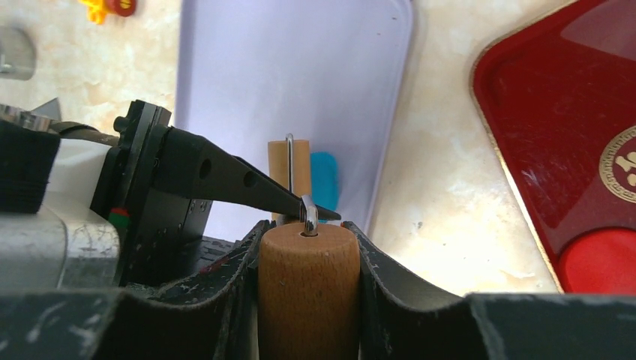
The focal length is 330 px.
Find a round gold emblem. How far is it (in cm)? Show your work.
Location: (616, 166)
Edge pixels: (617, 135), (617, 196)
Apparent size = 196 - 135 = 61 px
True size ≈ 4.3 cm
Distance from the camera = focal length · true size / apparent size = 330 · 4.3 / 61 = 23.3 cm
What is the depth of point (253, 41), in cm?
30.2
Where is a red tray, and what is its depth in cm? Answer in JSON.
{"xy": [555, 74], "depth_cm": 22.4}
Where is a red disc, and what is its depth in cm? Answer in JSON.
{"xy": [597, 262], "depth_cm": 22.8}
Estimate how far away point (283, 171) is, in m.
0.194
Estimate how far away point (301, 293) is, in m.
0.085
